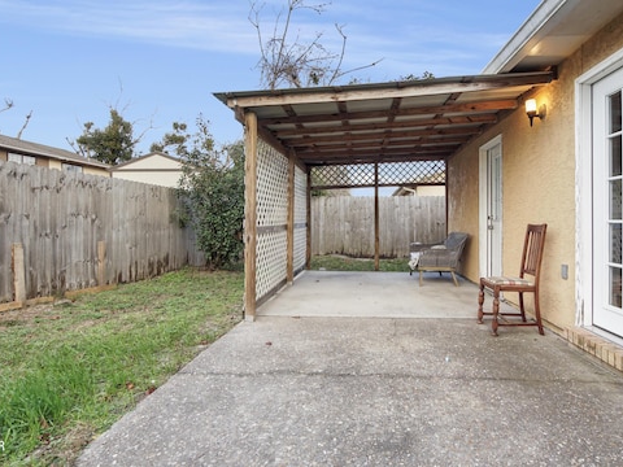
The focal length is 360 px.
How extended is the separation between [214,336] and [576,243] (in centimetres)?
324

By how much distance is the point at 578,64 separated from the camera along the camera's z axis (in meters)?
2.76

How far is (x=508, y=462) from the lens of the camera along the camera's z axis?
1.47 meters

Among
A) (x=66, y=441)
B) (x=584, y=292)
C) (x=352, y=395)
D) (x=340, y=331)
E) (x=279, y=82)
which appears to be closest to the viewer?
(x=66, y=441)

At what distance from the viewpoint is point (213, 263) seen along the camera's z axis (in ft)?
24.4

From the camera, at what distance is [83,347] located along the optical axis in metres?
3.14

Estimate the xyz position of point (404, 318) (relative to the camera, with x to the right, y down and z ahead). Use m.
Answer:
(1.01, 0.91, 3.79)

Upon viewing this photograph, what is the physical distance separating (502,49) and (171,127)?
2540 cm

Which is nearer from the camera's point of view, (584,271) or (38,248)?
(584,271)

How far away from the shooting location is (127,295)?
5.33m

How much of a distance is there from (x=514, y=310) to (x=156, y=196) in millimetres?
6140

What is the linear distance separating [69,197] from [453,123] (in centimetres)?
526

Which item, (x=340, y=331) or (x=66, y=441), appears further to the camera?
(x=340, y=331)

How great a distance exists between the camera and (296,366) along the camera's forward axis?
8.65ft

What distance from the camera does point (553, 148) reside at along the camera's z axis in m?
3.10

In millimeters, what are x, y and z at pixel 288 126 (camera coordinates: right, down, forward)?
(-277, -1394, 4718)

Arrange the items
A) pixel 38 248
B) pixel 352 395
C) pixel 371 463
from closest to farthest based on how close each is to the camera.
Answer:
pixel 371 463, pixel 352 395, pixel 38 248

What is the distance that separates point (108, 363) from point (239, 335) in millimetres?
1043

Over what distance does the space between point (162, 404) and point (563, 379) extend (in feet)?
8.20

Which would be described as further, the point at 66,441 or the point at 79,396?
the point at 79,396

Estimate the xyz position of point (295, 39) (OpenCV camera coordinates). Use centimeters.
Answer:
(-43, -560, 1044)

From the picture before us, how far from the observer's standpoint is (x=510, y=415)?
1.83 m

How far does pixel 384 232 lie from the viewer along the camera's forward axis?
395 inches
